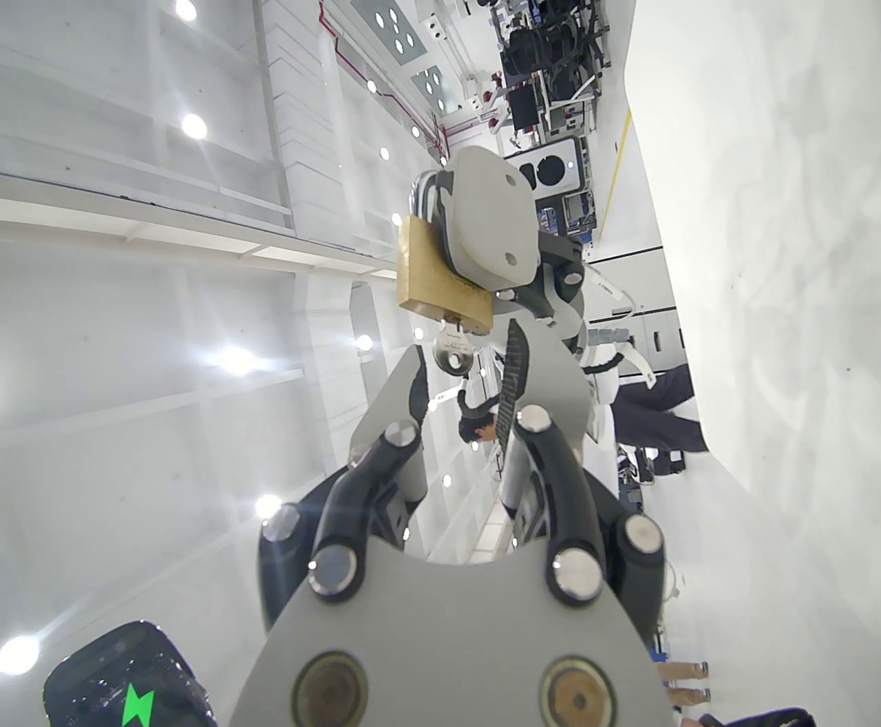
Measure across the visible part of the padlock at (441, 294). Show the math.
Actual size ~ 4.6 cm
Edges: (398, 247), (476, 333)
Apparent size = sqrt((476 - 398)**2 + (333 - 247)**2) = 116 px
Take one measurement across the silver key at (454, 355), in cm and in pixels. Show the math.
Actual size ~ 1.9 cm
Edges: (439, 333), (467, 372)
Apparent size = sqrt((467 - 439)**2 + (372 - 333)**2) = 48 px
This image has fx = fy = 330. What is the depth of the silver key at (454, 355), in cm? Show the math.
Distance = focal length * actual size / apparent size = 330 * 1.9 / 48 = 13.1 cm
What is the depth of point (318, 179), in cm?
371.1
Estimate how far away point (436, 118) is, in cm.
596.4
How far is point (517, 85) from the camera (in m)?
3.528
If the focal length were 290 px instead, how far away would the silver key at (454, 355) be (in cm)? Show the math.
Distance = focal length * actual size / apparent size = 290 * 1.9 / 48 = 11.5 cm
